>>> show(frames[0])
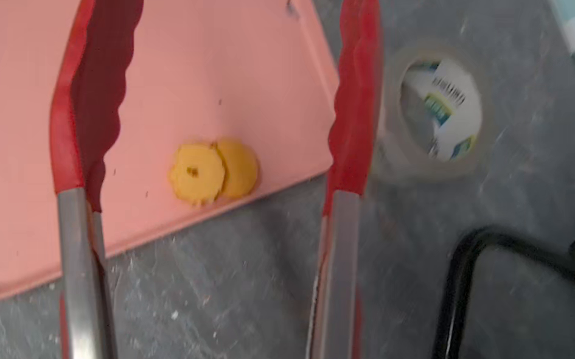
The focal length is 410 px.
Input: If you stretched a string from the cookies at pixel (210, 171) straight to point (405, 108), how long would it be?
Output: 0.195 meters
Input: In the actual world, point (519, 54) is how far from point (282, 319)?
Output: 0.345 meters
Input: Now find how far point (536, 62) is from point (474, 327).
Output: 0.256 meters
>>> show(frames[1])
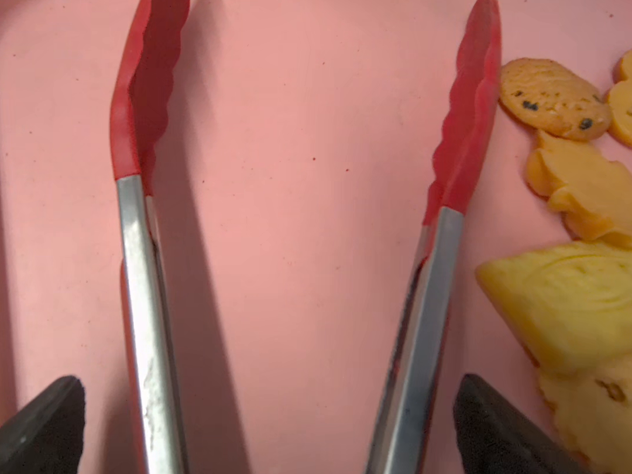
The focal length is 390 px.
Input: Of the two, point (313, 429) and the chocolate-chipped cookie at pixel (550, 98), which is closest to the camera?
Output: point (313, 429)
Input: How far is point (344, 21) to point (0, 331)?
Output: 0.162 meters
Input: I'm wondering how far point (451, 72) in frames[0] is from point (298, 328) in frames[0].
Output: 0.225 meters
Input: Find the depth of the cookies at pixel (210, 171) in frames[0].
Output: 0.280 meters
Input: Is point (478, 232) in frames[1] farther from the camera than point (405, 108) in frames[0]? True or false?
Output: false
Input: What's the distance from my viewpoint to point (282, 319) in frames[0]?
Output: 0.306 meters
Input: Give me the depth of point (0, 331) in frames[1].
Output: 0.107 meters
